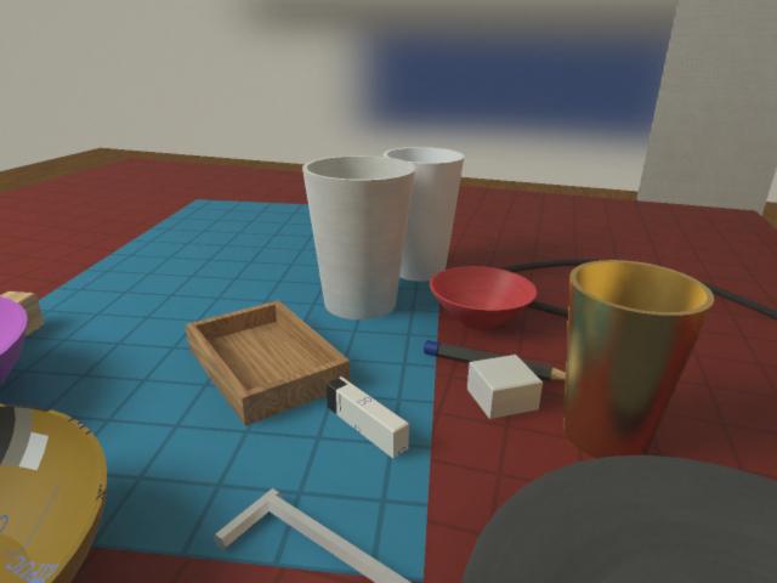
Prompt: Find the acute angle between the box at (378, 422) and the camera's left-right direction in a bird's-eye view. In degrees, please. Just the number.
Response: 48

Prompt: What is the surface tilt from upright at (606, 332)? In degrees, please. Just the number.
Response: 6

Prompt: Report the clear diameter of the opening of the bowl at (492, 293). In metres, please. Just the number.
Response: 0.077

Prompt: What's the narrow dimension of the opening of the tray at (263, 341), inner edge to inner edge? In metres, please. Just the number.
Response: 0.060

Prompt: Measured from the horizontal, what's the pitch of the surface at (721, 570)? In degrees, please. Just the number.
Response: 0

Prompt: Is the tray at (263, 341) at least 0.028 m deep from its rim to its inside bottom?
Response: No

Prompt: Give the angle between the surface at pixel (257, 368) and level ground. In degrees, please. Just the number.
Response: 0

